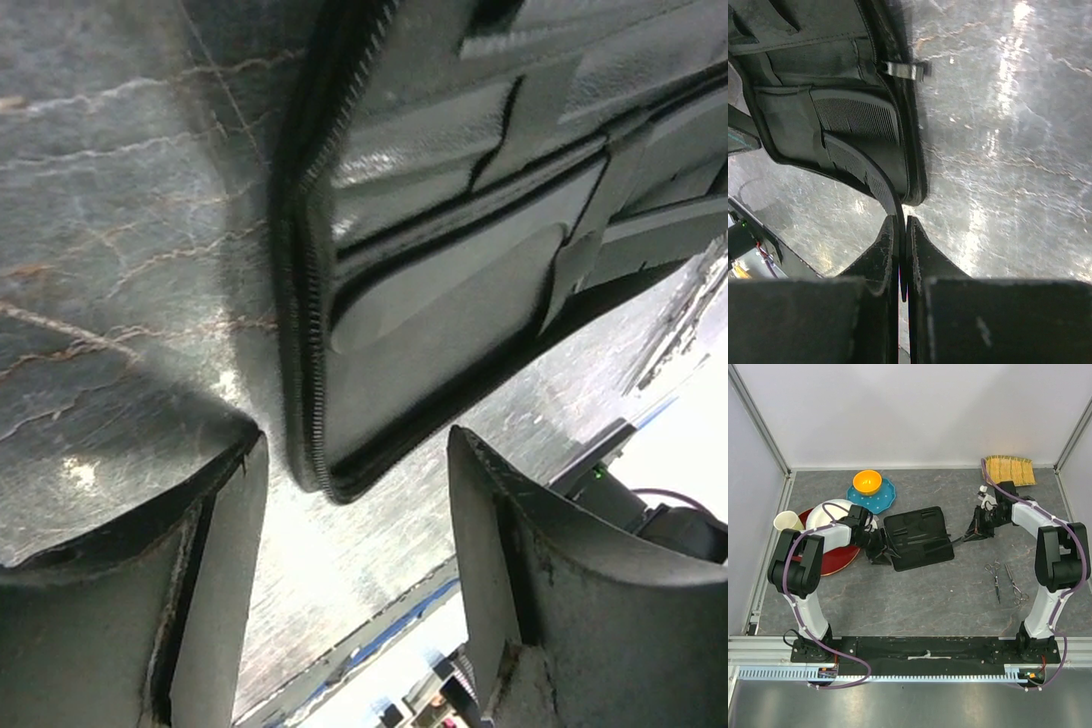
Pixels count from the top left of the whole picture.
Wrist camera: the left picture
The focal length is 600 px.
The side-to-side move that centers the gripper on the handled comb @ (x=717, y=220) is 135 mm to the right.
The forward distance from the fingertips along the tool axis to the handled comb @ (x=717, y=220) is 102 mm.
